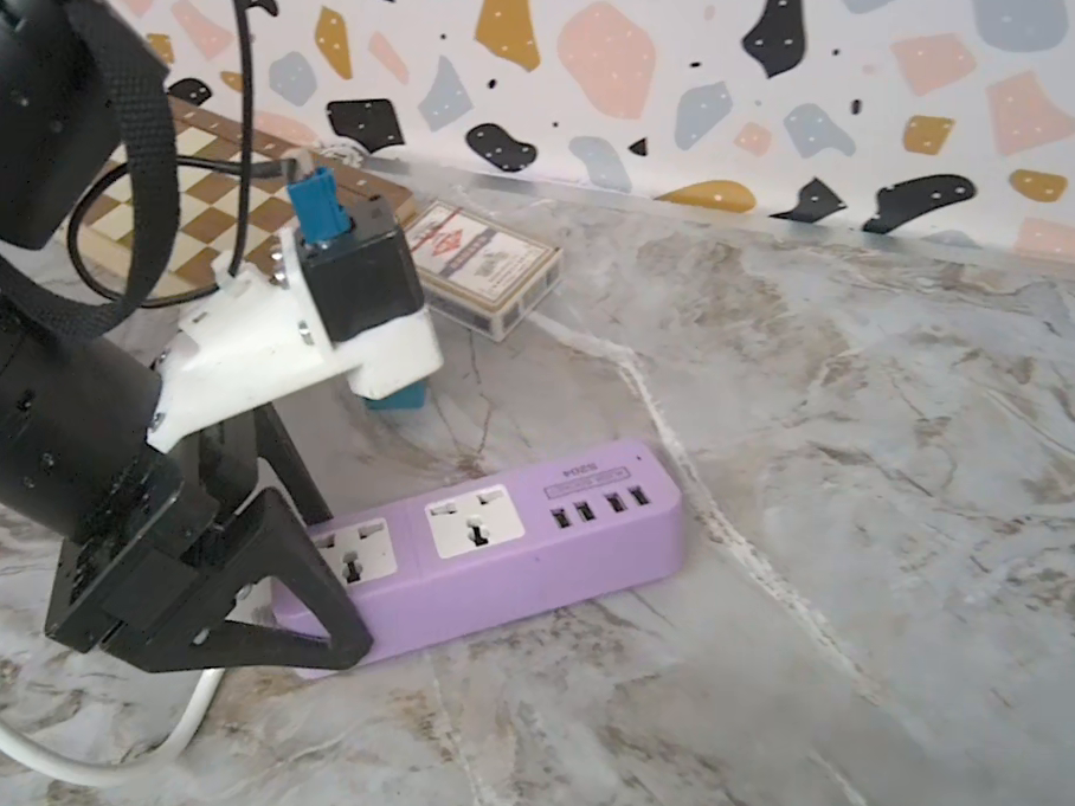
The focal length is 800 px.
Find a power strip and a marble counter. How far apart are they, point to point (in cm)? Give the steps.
Power strip: at (493, 549), depth ≈ 29.1 cm
Marble counter: at (1057, 675), depth ≈ 28.6 cm
Gap across the image ≈ 20.7 cm
Depth gap = 29.1 - 28.6 = 0.5 cm
Distance = √(gap across the image² + depth gap²) = √(20.7² + 0.5²) = 20.7 cm
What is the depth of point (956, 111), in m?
0.403
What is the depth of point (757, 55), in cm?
42.1
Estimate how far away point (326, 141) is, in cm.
57.0
